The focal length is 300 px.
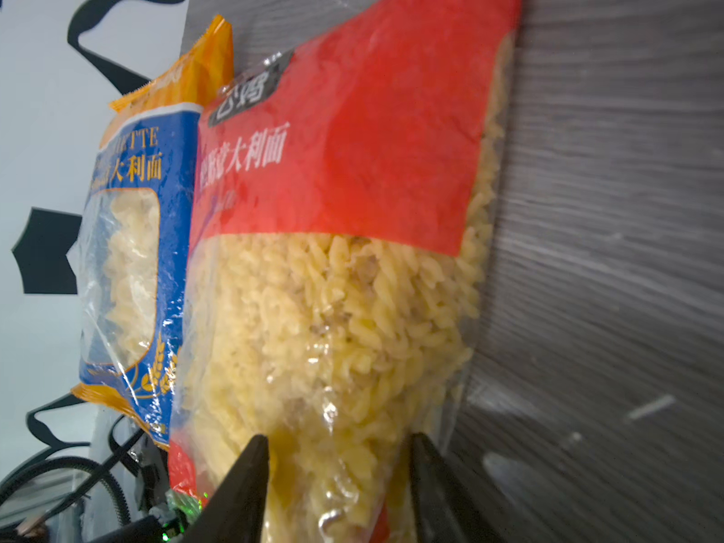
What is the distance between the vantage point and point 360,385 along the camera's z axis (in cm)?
7.9

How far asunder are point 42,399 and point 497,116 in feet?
1.91

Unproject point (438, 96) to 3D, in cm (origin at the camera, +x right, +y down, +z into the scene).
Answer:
(2.1, -4.5, 8.6)

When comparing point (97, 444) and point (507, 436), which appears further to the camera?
point (97, 444)

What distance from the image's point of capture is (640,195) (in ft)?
0.24

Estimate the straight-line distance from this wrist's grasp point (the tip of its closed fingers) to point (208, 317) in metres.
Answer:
0.07

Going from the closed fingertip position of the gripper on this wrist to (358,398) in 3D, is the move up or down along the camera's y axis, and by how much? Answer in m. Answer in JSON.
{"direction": "up", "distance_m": 0.020}

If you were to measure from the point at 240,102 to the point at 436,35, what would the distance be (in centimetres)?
7.8

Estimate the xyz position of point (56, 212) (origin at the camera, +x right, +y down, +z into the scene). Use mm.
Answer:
(-348, -63, 325)

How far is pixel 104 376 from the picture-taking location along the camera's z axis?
0.21 m

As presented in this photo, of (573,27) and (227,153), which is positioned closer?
(573,27)

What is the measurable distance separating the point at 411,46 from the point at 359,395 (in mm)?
92

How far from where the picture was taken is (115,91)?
327 millimetres

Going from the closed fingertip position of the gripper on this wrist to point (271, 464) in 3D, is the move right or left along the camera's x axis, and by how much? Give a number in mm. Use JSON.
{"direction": "left", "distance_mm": 20}

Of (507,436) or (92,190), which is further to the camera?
(92,190)

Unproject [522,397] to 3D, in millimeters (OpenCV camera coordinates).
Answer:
(44, 32, 86)

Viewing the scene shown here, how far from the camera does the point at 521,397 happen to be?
0.282ft

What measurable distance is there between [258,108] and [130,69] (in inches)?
13.73

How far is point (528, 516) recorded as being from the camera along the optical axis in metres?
0.08

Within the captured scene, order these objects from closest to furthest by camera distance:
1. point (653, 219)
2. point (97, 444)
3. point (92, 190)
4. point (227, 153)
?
point (653, 219)
point (227, 153)
point (92, 190)
point (97, 444)

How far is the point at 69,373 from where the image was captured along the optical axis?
387 millimetres

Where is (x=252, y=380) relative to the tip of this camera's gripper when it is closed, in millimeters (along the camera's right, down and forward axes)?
(-28, -19, 1)

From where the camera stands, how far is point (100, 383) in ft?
0.73

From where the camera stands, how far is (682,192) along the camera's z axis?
0.228 feet

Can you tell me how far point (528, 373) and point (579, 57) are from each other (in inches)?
3.10

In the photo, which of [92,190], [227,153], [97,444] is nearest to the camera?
[227,153]

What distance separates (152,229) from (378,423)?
7.41 inches
